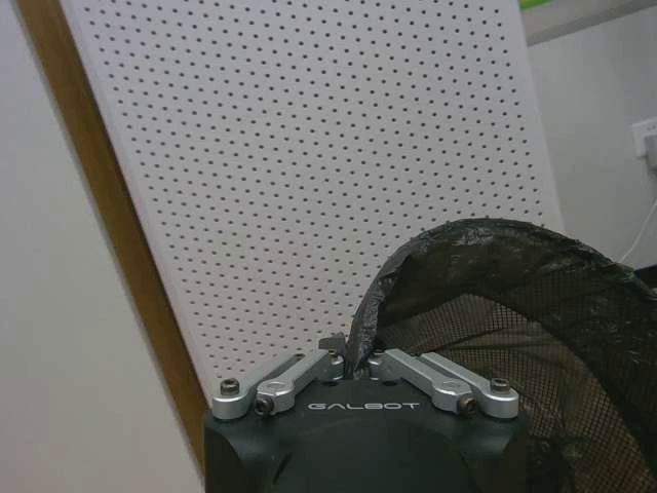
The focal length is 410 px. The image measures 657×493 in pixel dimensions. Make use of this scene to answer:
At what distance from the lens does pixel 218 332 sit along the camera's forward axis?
21.80 inches

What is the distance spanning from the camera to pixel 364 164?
1.684 ft

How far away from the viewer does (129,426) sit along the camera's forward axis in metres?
0.617

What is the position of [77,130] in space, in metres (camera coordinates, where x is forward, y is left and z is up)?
(0.573, 0.360, 0.176)

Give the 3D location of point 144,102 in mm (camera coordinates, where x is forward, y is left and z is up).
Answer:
(503, 232, 191)

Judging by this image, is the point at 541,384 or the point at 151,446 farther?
the point at 151,446

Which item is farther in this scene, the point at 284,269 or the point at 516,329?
the point at 284,269

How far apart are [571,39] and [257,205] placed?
36.25 inches

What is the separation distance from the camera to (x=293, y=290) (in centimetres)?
54.2

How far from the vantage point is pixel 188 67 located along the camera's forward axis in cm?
49.6

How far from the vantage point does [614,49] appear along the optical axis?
959 millimetres

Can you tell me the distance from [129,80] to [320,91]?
238 millimetres

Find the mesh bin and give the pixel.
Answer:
[493,329]

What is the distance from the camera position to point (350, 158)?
51.2cm

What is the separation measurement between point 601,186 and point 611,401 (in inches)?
37.67

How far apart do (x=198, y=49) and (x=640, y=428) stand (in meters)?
0.559

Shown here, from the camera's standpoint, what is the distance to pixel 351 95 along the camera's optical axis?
0.499m

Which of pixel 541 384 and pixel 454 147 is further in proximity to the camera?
pixel 454 147
